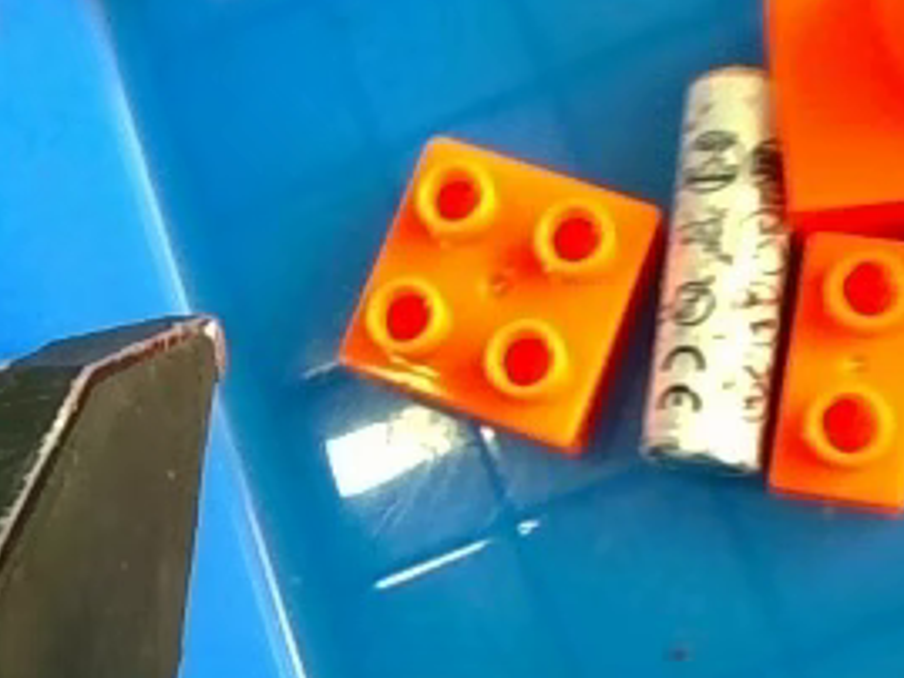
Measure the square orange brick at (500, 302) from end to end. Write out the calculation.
Actual size ≈ 3.1 cm
Edges: (457, 410), (552, 173)
Size in the image = √((552 − 457)² + (410 − 173)²) = 255 px
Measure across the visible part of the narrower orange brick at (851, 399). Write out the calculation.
Actual size ≈ 3.0 cm
Edges: (838, 502), (873, 239)
Size in the image = √((873 − 838)² + (502 − 239)²) = 265 px
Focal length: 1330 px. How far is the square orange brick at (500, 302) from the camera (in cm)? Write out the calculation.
Depth = focal length × actual size ÷ size in the image = 1330 × 3.1 ÷ 255 = 16.2 cm
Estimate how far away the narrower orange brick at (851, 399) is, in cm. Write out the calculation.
Depth = focal length × actual size ÷ size in the image = 1330 × 3.0 ÷ 265 = 15.1 cm
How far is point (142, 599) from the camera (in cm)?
8.3
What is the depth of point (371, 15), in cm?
18.2
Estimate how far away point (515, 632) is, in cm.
15.7
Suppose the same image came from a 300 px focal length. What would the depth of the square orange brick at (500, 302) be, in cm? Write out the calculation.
Depth = focal length × actual size ÷ size in the image = 300 × 3.1 ÷ 255 = 3.6 cm
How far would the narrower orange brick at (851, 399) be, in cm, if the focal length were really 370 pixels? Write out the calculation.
Depth = focal length × actual size ÷ size in the image = 370 × 3.0 ÷ 265 = 4.2 cm
